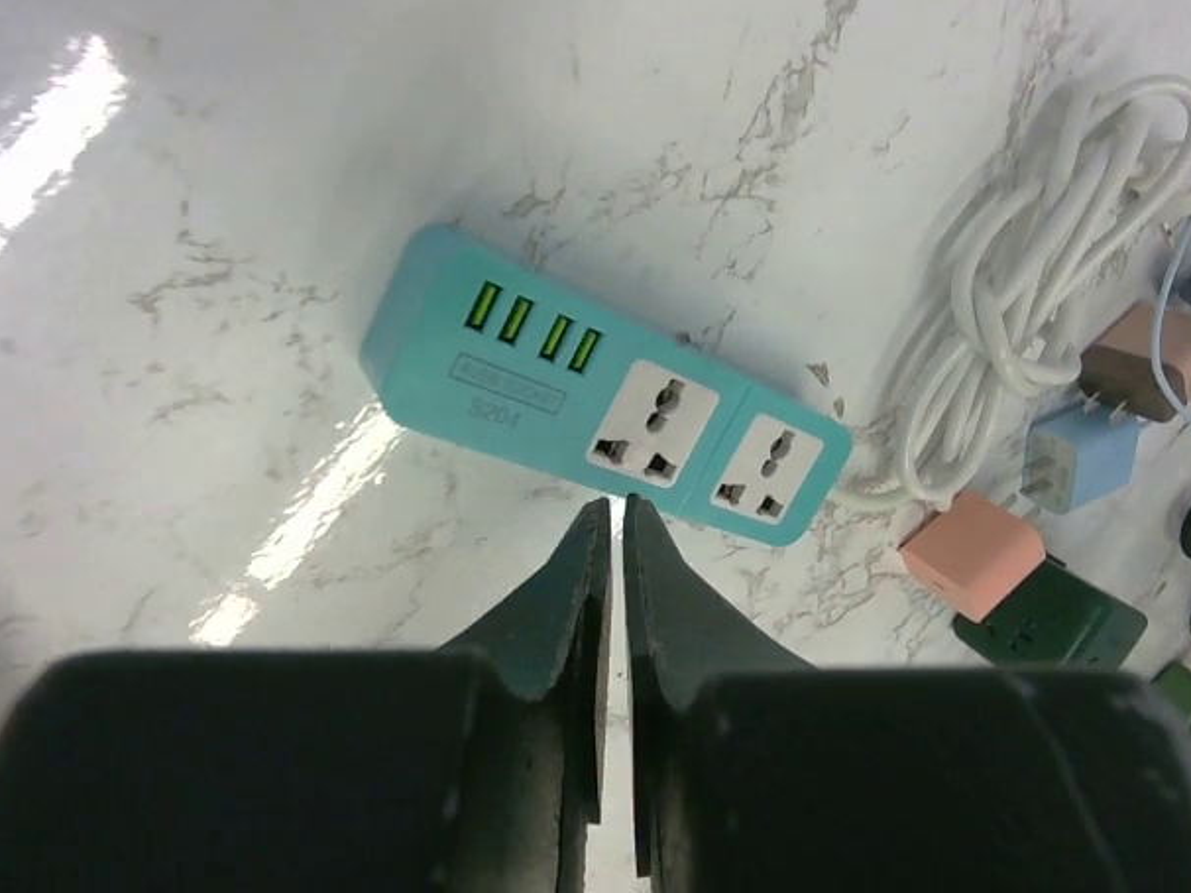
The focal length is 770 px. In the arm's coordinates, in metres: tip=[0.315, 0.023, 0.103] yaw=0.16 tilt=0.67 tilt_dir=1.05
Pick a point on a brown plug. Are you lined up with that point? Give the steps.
Brown plug: at (1123, 353)
Where the gripper would land, going straight down: (506, 411)
Error right in the image ≈ 0.291 m
Error up in the image ≈ -0.027 m (measured in the arm's xy plane; from this camera angle, the point appears above the landing spot)
Image right, in the arm's axes = (cos(yaw), sin(yaw)) = (cos(0.16), sin(0.16)) = (0.987, 0.159)
Image up, in the arm's axes = (-sin(yaw), cos(yaw)) = (-0.159, 0.987)
Move = error right × image right + error up × image up = 0.291 × (0.987, 0.159) + (-0.027) × (-0.159, 0.987) = (0.292, 0.020) m
Goal = tip + move = (0.315, 0.023) + (0.292, 0.020) = (0.607, 0.043) m
Length of the move = √(0.292² + 0.020²) = 0.293 m
Lined up (within 0.02 m)? 0.293 ≥ 0.02, so no
